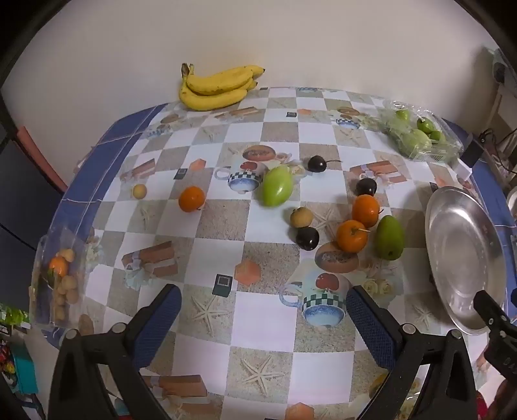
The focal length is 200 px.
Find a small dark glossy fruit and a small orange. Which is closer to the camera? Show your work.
Small dark glossy fruit: pixel (307, 236), depth ≈ 21.3 cm
Small orange: pixel (191, 200), depth ≈ 24.3 cm
Comparison: 21.3 < 24.3
Answer: small dark glossy fruit
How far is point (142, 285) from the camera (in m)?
0.22
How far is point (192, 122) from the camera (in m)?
0.38
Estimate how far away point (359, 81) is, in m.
0.38
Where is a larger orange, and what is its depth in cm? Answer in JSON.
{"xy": [351, 239], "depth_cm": 19.8}
